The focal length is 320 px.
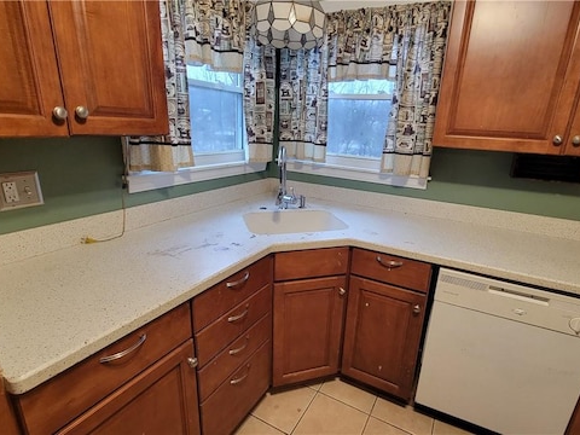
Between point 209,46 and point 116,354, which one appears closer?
point 116,354

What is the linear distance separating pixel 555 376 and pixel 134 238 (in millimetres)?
1828

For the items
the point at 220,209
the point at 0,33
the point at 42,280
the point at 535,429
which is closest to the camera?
the point at 0,33

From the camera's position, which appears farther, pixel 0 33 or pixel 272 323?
pixel 272 323

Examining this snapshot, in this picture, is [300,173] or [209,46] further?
[300,173]

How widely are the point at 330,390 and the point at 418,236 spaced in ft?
3.26

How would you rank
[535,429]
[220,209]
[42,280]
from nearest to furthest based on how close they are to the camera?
[42,280] < [535,429] < [220,209]

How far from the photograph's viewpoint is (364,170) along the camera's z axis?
198 centimetres

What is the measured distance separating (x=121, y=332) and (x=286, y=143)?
1.55 metres

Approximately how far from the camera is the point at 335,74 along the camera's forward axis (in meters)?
1.87

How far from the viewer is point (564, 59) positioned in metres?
1.17

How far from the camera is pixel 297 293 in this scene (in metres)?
1.54

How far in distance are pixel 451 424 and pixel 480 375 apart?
0.40 meters

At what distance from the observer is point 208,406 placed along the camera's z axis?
125 cm

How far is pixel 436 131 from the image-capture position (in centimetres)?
148

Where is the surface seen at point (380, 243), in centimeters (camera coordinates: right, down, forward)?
(42, 12, 145)

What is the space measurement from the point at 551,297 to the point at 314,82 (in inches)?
63.6

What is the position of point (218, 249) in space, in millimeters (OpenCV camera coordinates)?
(-289, 131, 1332)

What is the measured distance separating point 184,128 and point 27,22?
72 cm

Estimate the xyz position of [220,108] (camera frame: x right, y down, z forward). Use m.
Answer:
(-0.40, -0.65, 1.93)

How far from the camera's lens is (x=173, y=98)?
144cm

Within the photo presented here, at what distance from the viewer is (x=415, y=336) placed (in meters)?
1.47

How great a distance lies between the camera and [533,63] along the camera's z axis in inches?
48.2
